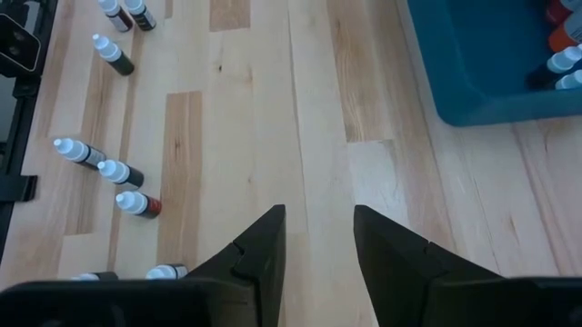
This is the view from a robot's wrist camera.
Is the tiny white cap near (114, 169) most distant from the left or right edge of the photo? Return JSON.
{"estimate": "right"}
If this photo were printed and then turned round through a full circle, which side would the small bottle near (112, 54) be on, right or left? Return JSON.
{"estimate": "left"}
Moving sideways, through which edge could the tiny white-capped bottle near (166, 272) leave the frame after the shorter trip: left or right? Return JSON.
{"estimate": "left"}
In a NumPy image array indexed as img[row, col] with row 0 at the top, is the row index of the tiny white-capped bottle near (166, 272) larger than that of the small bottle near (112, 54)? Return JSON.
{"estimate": "yes"}
